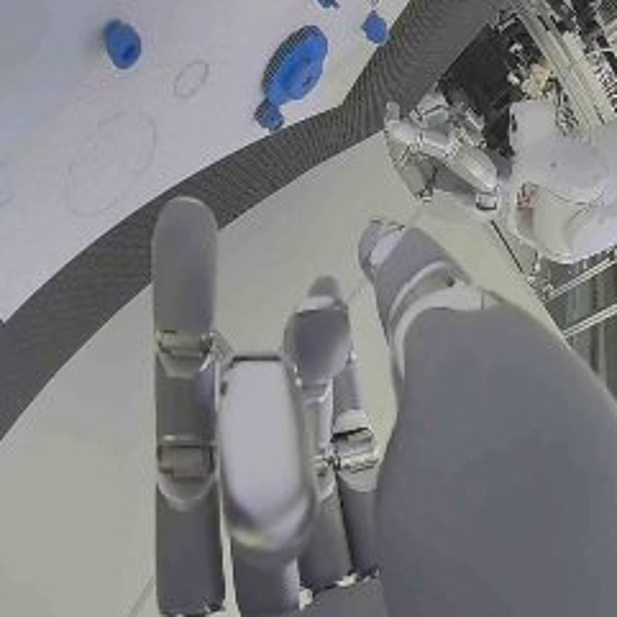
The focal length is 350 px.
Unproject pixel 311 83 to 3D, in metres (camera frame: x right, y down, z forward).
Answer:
(-0.006, -0.161, 0.295)

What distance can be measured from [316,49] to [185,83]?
4.61 inches

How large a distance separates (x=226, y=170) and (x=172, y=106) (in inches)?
5.57

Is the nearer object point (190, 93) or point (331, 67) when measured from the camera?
point (190, 93)

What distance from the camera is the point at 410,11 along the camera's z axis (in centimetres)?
35.3

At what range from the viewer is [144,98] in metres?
0.19

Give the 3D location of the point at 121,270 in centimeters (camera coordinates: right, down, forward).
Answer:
(-18.0, -3.3, 31.8)

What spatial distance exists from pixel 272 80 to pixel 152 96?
10.6 cm

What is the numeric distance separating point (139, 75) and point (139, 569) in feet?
3.75

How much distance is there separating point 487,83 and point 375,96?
160.0 cm

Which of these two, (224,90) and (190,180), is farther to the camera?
(190,180)

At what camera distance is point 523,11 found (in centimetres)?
84.5

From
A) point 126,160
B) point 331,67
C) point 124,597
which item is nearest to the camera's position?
point 126,160

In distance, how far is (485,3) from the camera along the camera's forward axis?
0.46 metres

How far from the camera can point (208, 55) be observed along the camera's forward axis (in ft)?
0.69

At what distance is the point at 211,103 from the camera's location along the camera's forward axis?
0.25m

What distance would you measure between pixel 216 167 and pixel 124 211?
10.4 centimetres

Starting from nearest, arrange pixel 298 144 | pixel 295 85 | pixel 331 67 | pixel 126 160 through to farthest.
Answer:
pixel 126 160 → pixel 295 85 → pixel 331 67 → pixel 298 144

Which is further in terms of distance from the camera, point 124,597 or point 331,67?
point 124,597

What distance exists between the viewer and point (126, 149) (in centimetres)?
21.4

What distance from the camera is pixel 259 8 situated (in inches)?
8.17

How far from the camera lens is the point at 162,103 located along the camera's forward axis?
21.1cm

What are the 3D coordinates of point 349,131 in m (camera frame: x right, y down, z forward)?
(0.060, -0.248, 0.584)
